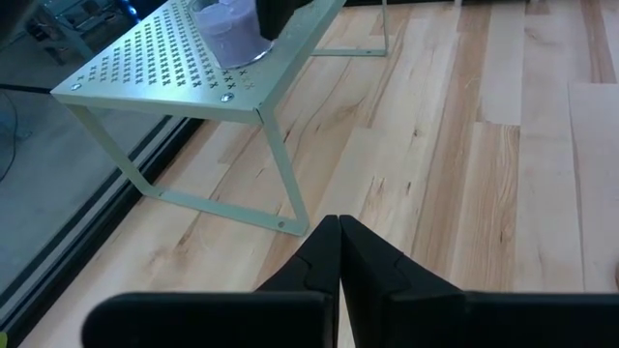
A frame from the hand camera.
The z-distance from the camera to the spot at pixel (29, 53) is 118.0 in.
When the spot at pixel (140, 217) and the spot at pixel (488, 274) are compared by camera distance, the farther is the spot at pixel (140, 217).
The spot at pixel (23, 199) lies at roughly 71.3 in from the camera.
